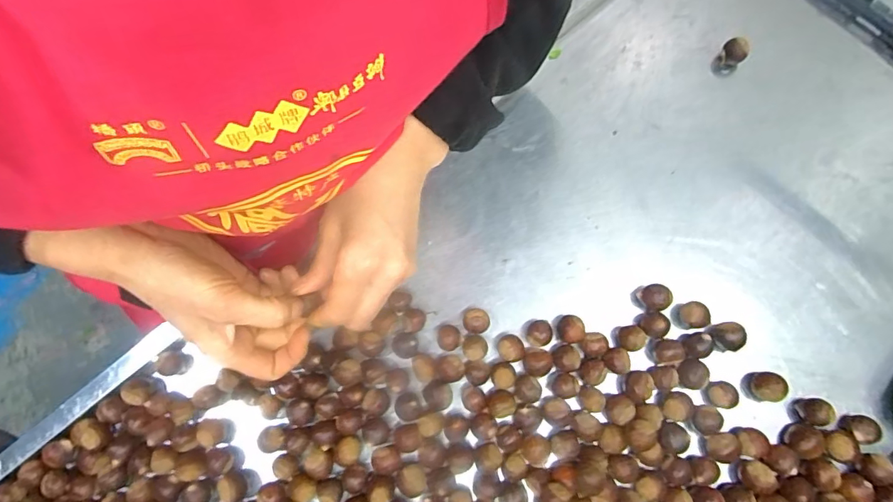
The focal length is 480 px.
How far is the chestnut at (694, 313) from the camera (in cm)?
41.0
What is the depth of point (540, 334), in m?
0.405
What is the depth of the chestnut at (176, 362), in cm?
42.3
